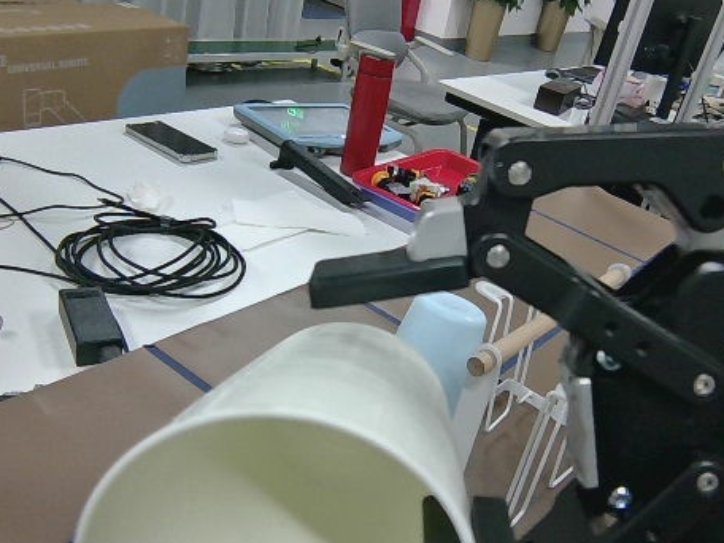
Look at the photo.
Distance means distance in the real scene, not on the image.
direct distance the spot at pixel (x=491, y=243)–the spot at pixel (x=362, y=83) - 46.6 inches
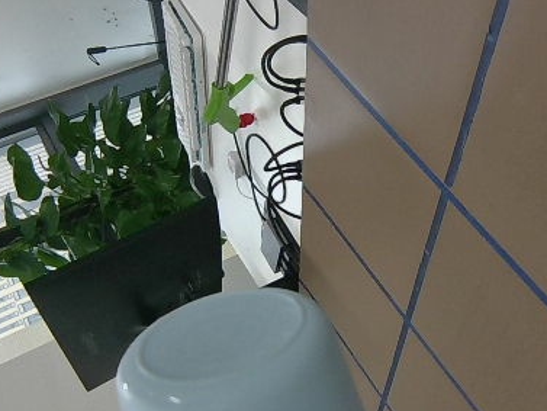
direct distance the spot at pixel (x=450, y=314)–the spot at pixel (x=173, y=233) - 22.0 inches
